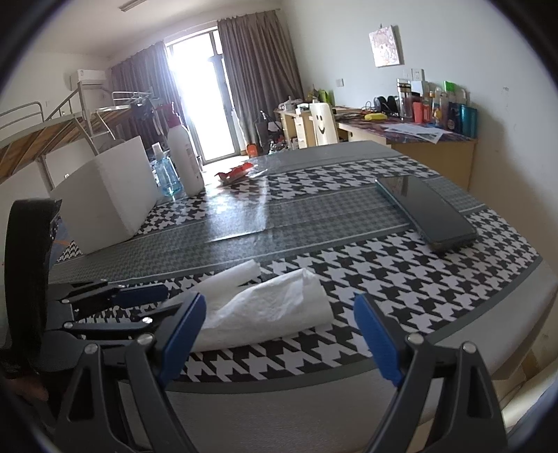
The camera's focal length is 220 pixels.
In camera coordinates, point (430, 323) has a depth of 11.9 centimeters.
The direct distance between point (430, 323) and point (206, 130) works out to 409.2 centimeters.
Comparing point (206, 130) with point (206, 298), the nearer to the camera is point (206, 298).
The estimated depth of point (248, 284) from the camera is 18.6 centimeters.
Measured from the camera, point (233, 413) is 9.8 centimeters away.
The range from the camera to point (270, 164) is 46.3 centimeters.
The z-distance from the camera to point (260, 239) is 24.1 centimeters.
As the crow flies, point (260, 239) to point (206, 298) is 9.5 centimeters.
